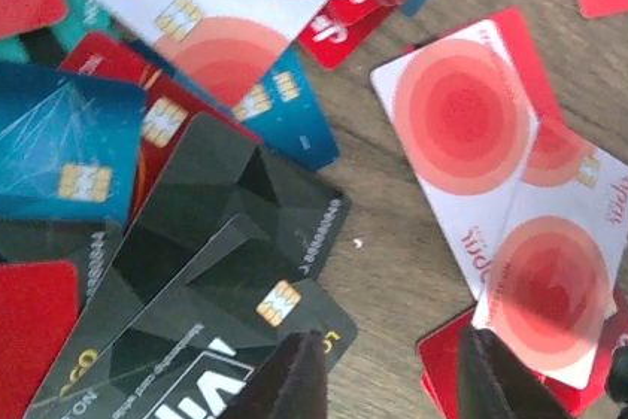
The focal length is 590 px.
The blue card, left or right of the fingertips, and how much?

Left by 9.1 cm

How far ahead, along the approach direction, is the blue card from the gripper fingers?

5.5 cm

